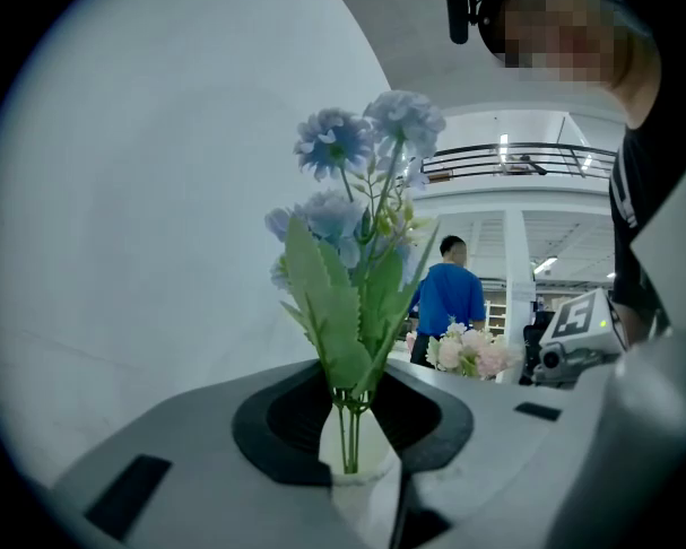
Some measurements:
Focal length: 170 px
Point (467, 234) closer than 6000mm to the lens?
yes

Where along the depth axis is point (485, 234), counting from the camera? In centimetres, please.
233.8cm.

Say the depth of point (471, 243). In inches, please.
It's about 110.0in away.

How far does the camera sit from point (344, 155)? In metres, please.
It's roughly 0.097m from the lens.

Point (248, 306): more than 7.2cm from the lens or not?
yes

